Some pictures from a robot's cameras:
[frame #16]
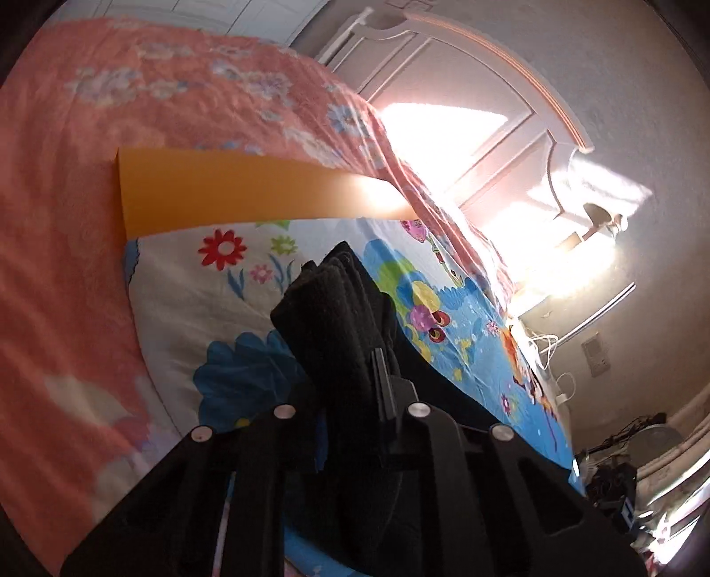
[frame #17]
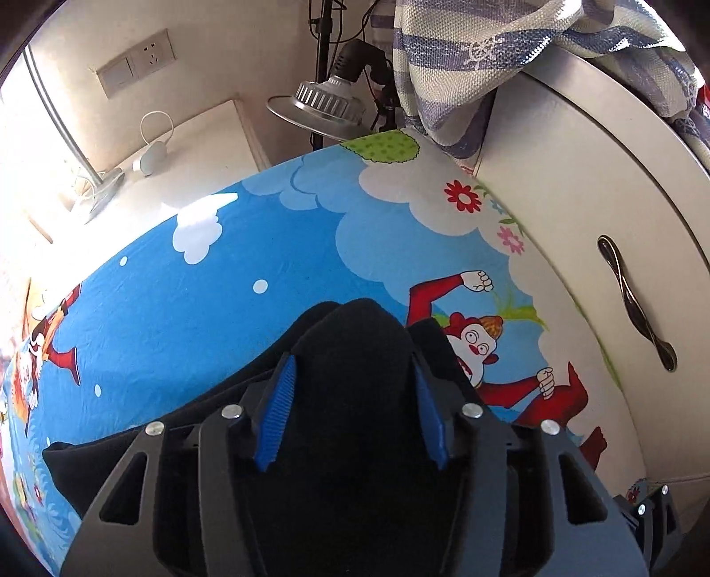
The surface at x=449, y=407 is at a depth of 7.8 centimeters.
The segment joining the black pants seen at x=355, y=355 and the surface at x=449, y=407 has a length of 5.0 centimeters.
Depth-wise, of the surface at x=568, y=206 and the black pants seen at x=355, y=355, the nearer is the black pants seen at x=355, y=355.
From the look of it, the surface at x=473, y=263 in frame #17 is 20.0 centimeters from the camera.
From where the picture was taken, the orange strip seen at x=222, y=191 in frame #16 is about 26.2 centimeters away.
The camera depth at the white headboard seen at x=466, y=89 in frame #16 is 76.9 centimeters.
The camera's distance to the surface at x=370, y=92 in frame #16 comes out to 98.2 centimeters.
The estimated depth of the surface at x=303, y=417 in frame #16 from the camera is 8.0 centimeters.
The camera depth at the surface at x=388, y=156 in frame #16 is 73.0 centimeters.
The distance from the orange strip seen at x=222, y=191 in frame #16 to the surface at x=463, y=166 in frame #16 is 89.1 centimeters.
